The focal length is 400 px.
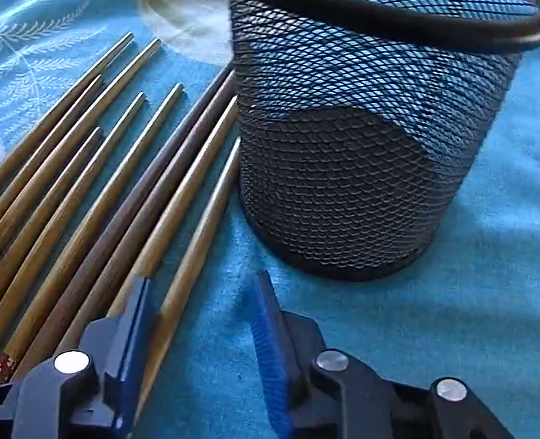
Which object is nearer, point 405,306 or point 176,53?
point 405,306

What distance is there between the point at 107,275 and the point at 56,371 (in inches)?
2.40

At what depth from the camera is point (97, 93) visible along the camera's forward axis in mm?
181

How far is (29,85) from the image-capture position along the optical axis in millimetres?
187

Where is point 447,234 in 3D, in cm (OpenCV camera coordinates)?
(6.8, 0.7, 14.3)

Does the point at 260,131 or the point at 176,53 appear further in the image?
the point at 176,53

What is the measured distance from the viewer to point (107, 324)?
9.1 centimetres

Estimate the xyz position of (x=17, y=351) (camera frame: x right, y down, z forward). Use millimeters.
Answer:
(-80, 46, 108)

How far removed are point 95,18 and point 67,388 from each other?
9.41 inches

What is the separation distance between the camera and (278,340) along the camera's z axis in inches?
3.46

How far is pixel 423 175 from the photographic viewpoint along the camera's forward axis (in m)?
0.094

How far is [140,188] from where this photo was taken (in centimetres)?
14.6

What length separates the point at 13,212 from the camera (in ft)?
0.445

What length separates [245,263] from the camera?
0.135 m

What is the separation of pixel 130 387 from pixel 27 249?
0.085 m

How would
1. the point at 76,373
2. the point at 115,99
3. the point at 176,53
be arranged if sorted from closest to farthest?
the point at 76,373 → the point at 115,99 → the point at 176,53

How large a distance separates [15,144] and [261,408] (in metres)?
0.160

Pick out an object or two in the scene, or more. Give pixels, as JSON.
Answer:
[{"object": "mesh cup", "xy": [373, 102]}]
